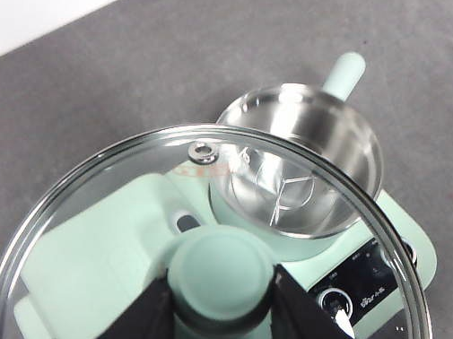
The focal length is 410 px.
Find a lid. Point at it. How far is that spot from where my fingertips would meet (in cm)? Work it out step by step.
Where the fingertips would meet: pixel (225, 281), depth ≈ 12.3 cm
Lid: pixel (136, 264), depth ≈ 36.9 cm
Ahead = object depth - fingertip depth = 36.9 - 12.3 = 24.6 cm
Right of the fingertips ≈ -7.8 cm
Down from the fingertips ≈ 4.4 cm
Total distance = sqrt(ahead^2 + right^2 + down^2) = sqrt(24.6^2 + (-7.8)^2 + 4.4^2) = 26.2 cm
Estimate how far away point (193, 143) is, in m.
0.177
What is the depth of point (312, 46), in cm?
60.4
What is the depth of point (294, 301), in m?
0.096
